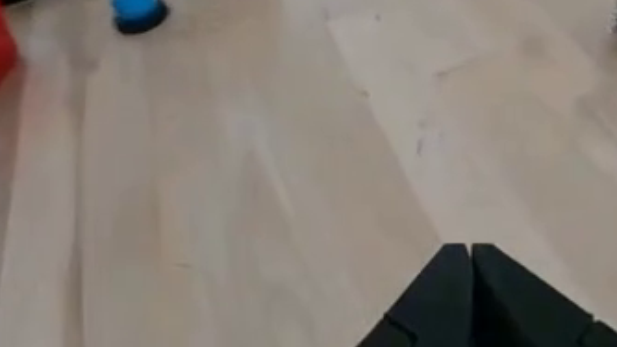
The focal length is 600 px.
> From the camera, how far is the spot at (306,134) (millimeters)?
381mm.
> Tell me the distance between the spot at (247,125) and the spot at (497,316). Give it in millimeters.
334mm.
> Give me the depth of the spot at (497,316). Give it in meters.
0.078m.
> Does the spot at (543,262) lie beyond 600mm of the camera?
No.
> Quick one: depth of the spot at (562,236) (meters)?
0.278m.
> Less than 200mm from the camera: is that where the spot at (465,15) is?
No.
